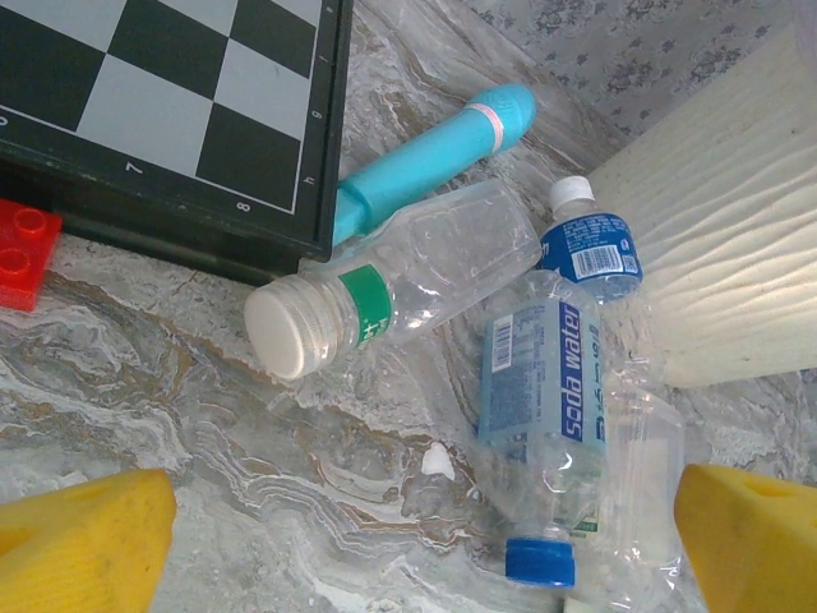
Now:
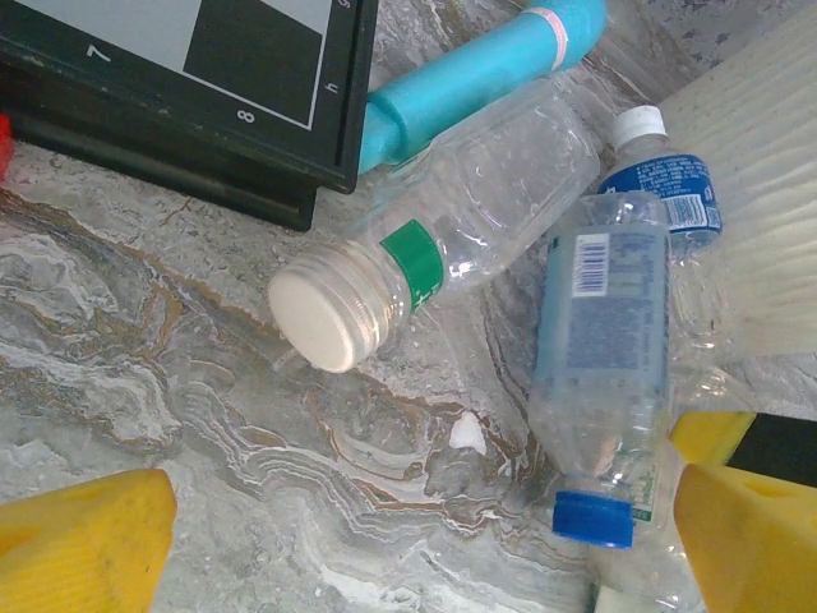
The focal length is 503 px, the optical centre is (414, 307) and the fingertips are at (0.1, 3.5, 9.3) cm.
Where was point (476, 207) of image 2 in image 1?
[423, 261]
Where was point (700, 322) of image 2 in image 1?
[625, 353]
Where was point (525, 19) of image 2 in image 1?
[466, 114]
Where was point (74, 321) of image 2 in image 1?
[106, 373]
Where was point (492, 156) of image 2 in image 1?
[439, 225]
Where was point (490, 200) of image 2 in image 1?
[436, 259]
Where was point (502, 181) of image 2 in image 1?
[447, 246]
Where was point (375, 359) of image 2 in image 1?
[354, 399]
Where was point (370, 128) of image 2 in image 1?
[341, 209]
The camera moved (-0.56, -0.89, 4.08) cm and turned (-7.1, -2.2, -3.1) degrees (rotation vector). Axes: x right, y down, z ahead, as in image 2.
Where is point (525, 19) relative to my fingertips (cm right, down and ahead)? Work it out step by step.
Same point in image 1: (466, 114)
Lens distortion: small
Corrected for the turn = (466, 114) rotated by (7.1, 2.2, 3.1) degrees = (502, 41)
Disparity in x = 502 - 525 = -23 px
Pixels from centre = 502 - 414 = 88 px
Depth = (focal length * move right - pixels from centre * move ahead) / disparity = (503 * (-0.56) - 88 * 4.08) / (-23) = (-281.68 - 359.04) / (-23) = -640.72 / (-23) = 27.9 cm
Right of the camera = (x - centre x) * depth / focal length = (525 - 414) * 27.9 / 503 = 6.2 cm
Down from the camera = (y - centre y) * depth / focal length = (19 - 307) * 27.9 / 503 = -16.0 cm
From the fingertips = (right, down, depth) - fingertips = (6.2, -16.0, 27.9) - (0.1, 3.5, 9.3) = (6.1, -19.5, 18.6) cm
Between the fingers? no
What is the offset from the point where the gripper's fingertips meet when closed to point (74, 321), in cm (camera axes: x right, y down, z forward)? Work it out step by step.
Same point in image 1: (106, 373)
Lens distortion: small
Corrected for the turn = (106, 373) rotated by (7.1, 2.2, 3.1) degrees = (132, 294)
Disparity in x = 132 - 74 = 58 px
Pixels from centre = 132 - 414 = -282 px
Depth = (focal length * move right - pixels from centre * move ahead) / disparity = (503 * (-0.56) - (-282) * 4.08) / 58 = (-281.68 - (-1150.56)) / 58 = 868.88 / 58 = 15.0 cm
Right of the camera ~ -10.3 cm
Down from the camera ~ 0.4 cm
From the fingertips = (right, down, depth) - fingertips = (-10.3, 0.4, 15.0) - (0.1, 3.5, 9.3) = (-10.4, -3.1, 5.7) cm
Between the fingers? no
